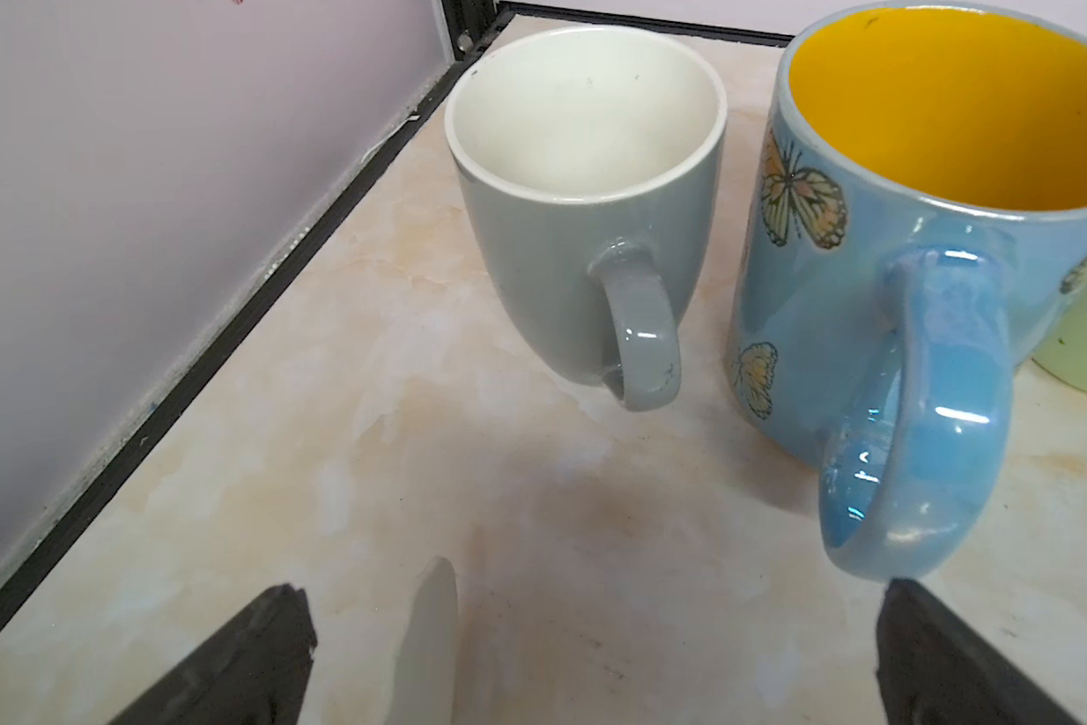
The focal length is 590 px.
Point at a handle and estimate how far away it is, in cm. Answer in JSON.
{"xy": [907, 477], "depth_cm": 10.9}
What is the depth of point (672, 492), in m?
0.196
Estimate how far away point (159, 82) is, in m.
0.271
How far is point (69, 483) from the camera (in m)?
0.265
